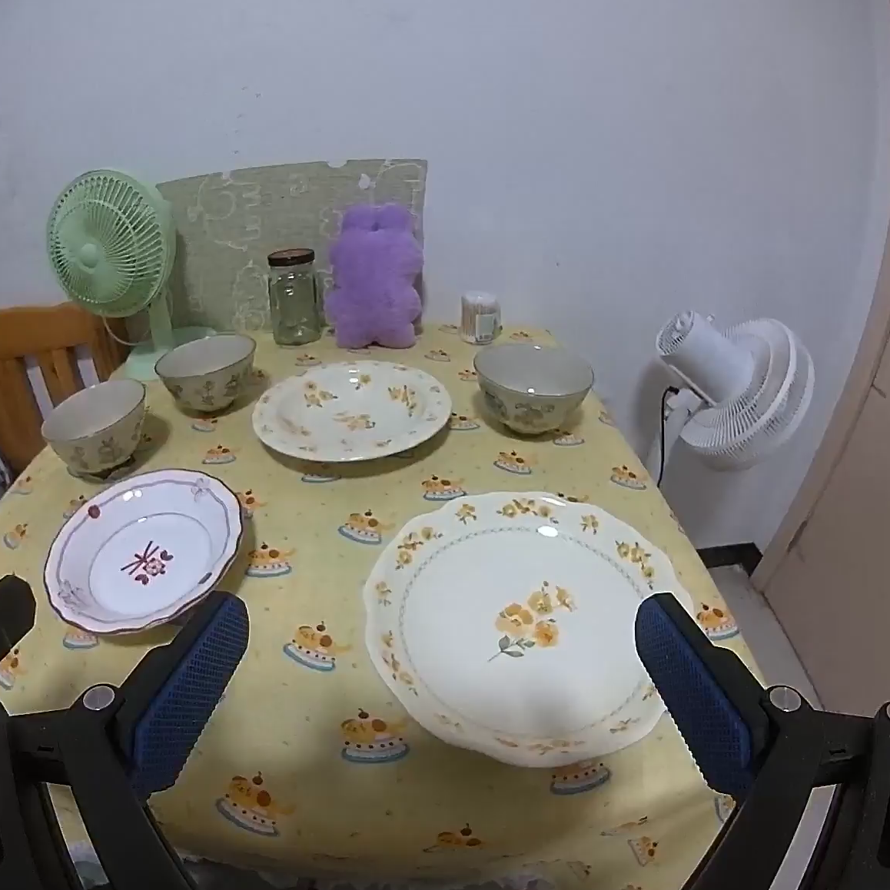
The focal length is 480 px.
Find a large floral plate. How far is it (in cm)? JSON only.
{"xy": [343, 412], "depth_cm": 52.2}
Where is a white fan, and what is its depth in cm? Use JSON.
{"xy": [749, 377], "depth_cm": 64.4}
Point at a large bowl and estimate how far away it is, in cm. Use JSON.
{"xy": [108, 409], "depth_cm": 43.6}
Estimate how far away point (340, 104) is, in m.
0.558
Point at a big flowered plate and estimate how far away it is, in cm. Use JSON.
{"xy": [147, 547], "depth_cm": 33.6}
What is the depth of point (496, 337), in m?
0.734
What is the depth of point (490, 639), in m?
0.292
